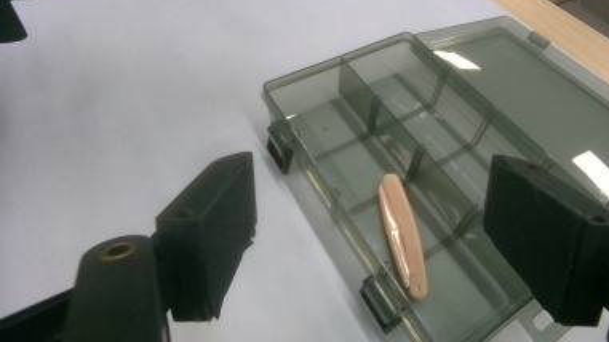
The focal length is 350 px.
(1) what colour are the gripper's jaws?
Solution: the gripper's jaws are black.
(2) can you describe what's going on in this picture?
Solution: an open, see-through plastic box with dividers is lying on a pale surface, with a slim pinkish-tan object in one of its compartments. the black jaws of a gripper are in view on either side of the shot.
(3) Before I pick it up, is the pale pink flat stick located at x=400, y=235 wider than 9 millimetres?
Solution: Yes.
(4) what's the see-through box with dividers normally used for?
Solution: storing and sorting small items
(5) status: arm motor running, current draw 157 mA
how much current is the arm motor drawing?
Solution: the arm motor is drawing 157 mA.
(6) How long would the pale pink flat stick located at x=400, y=235 be if I held it up to a ruler (mm)?
Solution: 79 millimetres.
